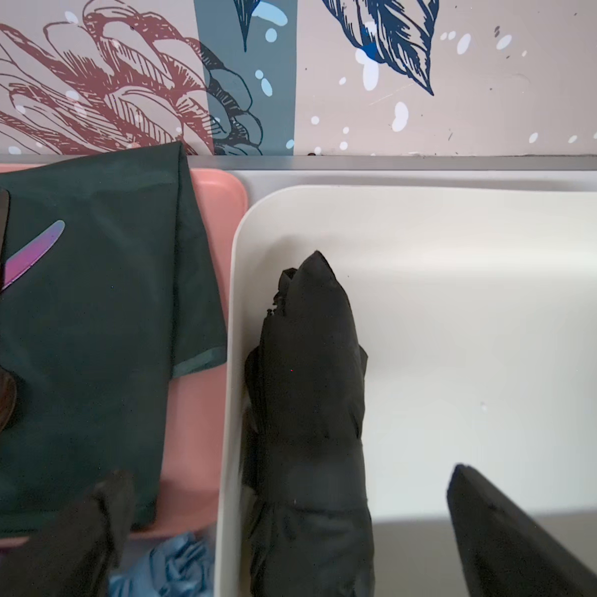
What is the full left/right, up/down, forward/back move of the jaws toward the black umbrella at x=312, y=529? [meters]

0.010 m right, 0.078 m down and 0.032 m forward

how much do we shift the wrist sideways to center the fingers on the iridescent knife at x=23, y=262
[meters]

0.214 m left

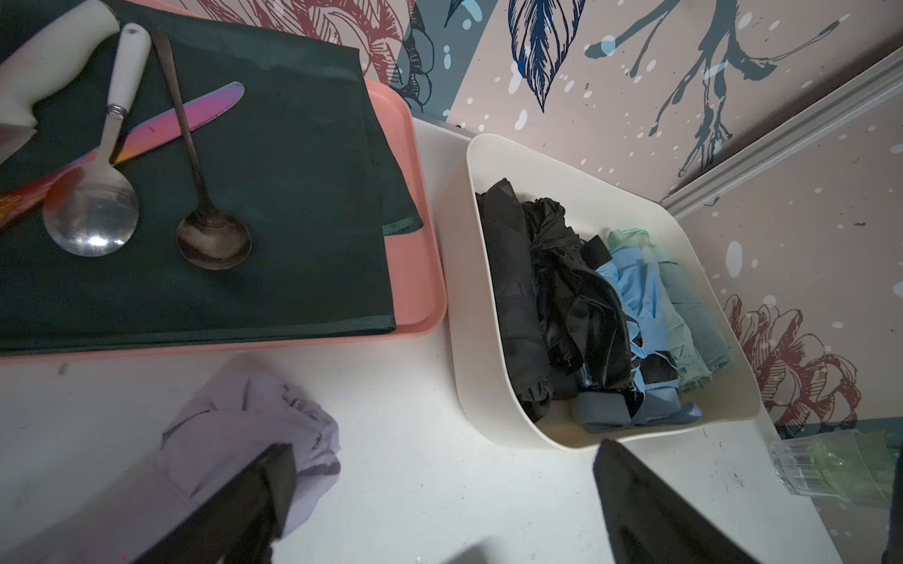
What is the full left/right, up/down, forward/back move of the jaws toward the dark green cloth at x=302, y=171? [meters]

0.116 m left, 0.043 m up and 0.203 m forward

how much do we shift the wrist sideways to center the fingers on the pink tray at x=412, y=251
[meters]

0.030 m left

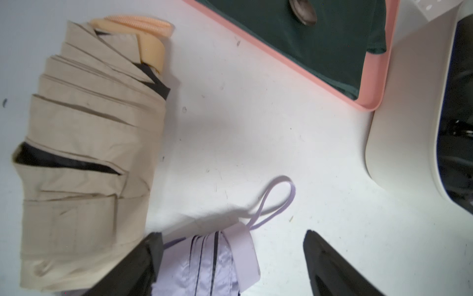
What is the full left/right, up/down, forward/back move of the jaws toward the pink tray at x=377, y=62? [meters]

0.220 m right, 0.079 m up and 0.217 m forward

